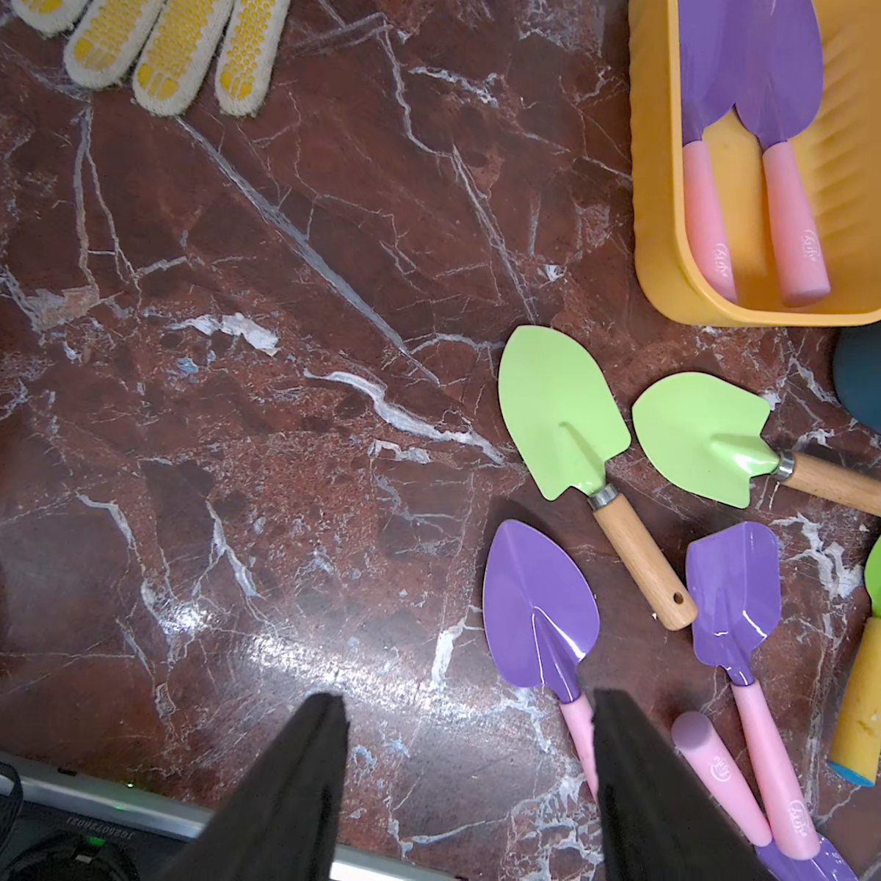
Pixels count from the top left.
Query: If the light green shovel at (x=565, y=423) and the yellow handle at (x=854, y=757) were packed into a tray keeping their left-to-right order from the photo, which end would the light green shovel at (x=565, y=423) go in, right or left?
Result: left
Query: To blur out the yellow handle for privacy, which half of the image can stay sharp, left or right?
Result: left
